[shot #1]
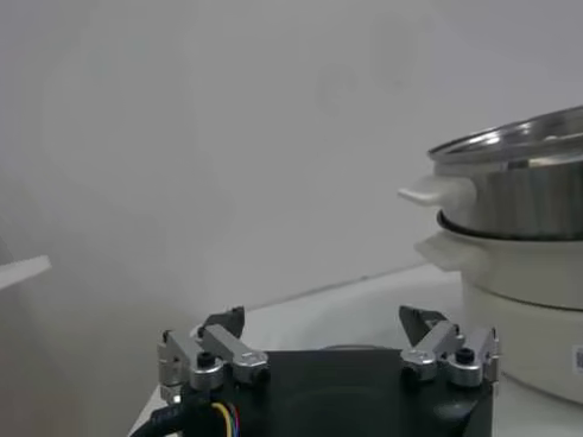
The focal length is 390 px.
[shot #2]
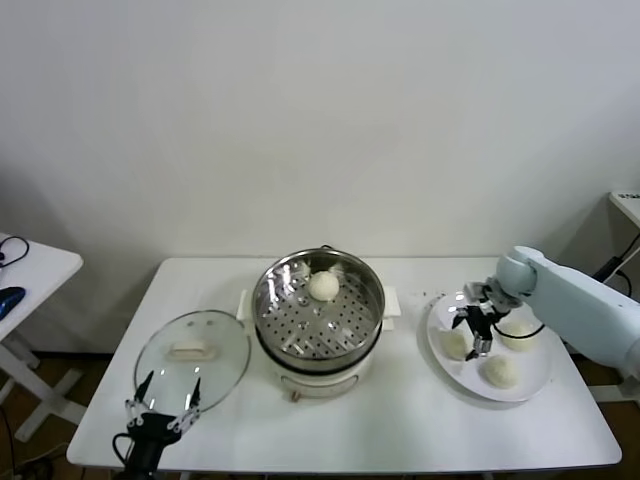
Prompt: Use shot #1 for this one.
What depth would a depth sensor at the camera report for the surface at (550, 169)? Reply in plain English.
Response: It's about 26.3 cm away.

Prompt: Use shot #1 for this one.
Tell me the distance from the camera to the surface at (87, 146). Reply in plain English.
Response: Looks like 66.9 cm.

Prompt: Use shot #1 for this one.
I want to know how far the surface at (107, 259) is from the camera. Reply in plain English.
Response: It's about 70.6 cm away.

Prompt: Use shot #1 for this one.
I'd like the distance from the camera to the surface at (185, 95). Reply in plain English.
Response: That's 65.5 cm.

